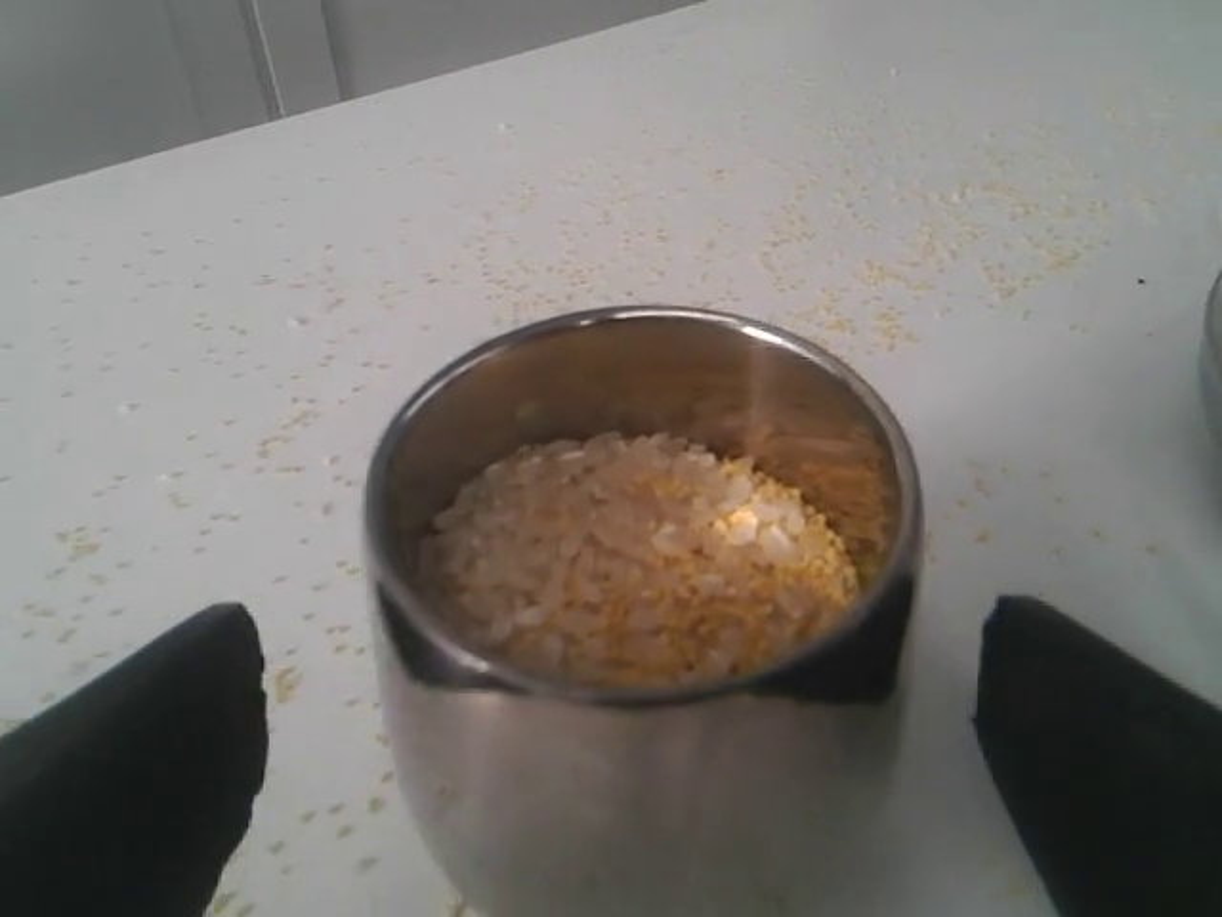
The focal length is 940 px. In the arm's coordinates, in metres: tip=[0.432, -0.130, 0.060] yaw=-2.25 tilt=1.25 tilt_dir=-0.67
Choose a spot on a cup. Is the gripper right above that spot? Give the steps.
Cup: pixel (652, 784)
Where the gripper would land: (622, 669)
Error right in the picture ≈ 0.002 m
Error up in the picture ≈ -0.020 m
Picture right, in the arm's axes = (cos(yaw), sin(yaw)) = (cos(-2.25), sin(-2.25)) = (-0.628, -0.778)
Picture up, in the arm's axes = (-sin(yaw), cos(yaw)) = (0.778, -0.628)
Move = error right · picture right + error up · picture up = 0.002 · (-0.628, -0.778) + (-0.020) · (0.778, -0.628) = (-0.017, 0.011) m
Goal = tip + move = (0.432, -0.130) + (-0.017, 0.011) = (0.415, -0.119) m
Length of the move = √((-0.017)² + 0.011²) = 0.02025 m
Lined up (within 0.02 m)? 0.02025 ≥ 0.02, so no
